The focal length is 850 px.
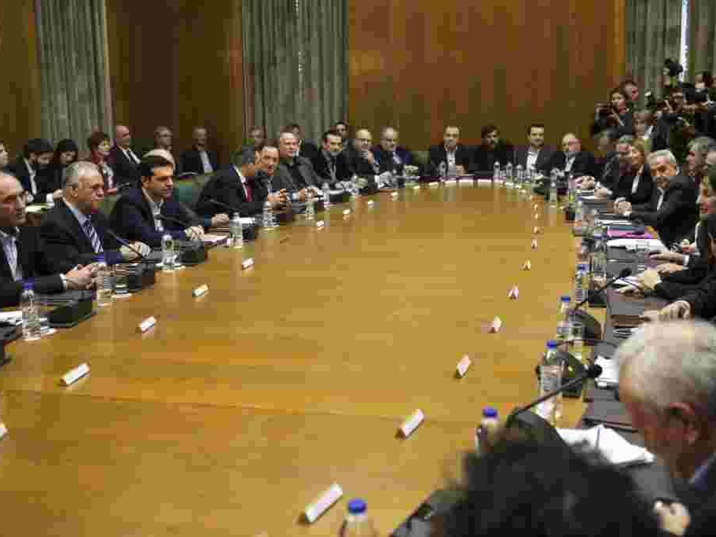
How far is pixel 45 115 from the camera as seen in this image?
31.6ft

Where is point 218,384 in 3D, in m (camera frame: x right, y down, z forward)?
(-0.42, 0.35, 2.54)

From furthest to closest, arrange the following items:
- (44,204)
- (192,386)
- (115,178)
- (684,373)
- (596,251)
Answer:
1. (115,178)
2. (44,204)
3. (596,251)
4. (192,386)
5. (684,373)

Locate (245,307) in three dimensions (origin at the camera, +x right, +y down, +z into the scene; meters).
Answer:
(-0.46, 0.16, 3.49)

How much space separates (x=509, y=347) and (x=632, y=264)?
62.9 inches

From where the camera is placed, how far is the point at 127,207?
5.13 m

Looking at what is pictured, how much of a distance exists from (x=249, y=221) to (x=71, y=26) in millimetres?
5324

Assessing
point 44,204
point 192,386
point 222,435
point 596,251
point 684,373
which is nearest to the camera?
point 684,373

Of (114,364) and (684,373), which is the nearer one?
(684,373)

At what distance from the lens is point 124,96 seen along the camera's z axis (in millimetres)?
10698

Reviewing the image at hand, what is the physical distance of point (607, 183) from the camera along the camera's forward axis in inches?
319

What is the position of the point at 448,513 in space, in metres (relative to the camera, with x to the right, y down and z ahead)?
(0.09, 0.25, 0.86)

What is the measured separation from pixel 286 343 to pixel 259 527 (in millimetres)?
1328

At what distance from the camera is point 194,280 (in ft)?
13.3

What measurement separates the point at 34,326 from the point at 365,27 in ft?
28.2

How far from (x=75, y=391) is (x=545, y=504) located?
1.96 m

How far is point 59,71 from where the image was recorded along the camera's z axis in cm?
966

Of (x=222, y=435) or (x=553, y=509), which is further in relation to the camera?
(x=222, y=435)

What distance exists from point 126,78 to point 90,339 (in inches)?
328

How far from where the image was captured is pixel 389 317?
3.31m

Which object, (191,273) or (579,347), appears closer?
(579,347)

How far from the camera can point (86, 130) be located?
9.91m

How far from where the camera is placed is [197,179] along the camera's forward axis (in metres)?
7.13
